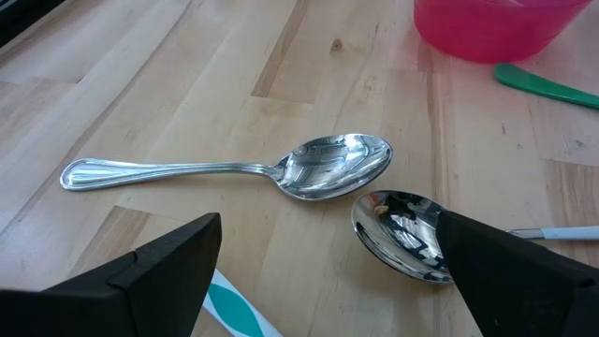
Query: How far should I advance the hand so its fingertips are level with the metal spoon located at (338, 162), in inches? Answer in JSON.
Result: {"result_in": 1.9}
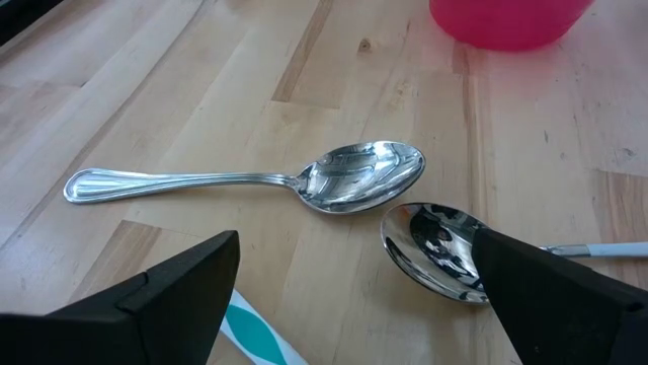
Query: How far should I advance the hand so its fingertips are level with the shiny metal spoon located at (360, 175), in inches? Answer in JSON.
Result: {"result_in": 1.9}
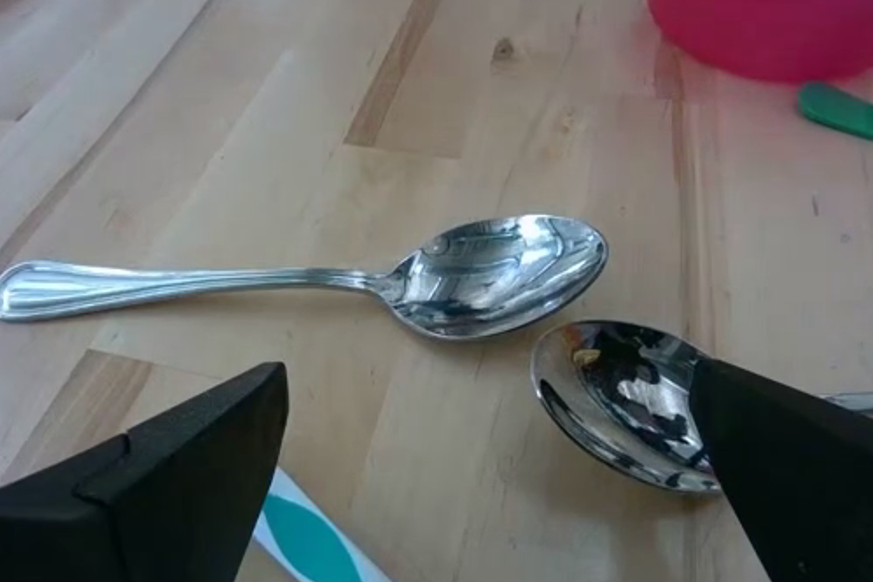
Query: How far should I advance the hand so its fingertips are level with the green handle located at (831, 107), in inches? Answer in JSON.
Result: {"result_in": 4.7}
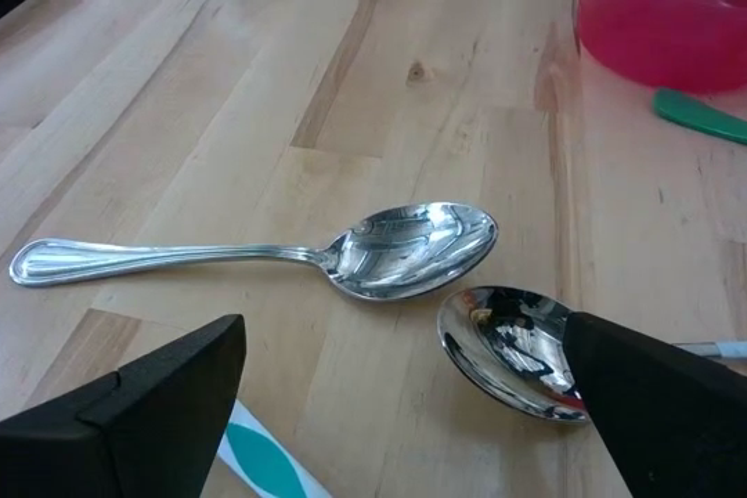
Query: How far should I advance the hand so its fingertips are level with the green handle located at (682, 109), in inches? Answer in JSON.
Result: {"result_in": 4.9}
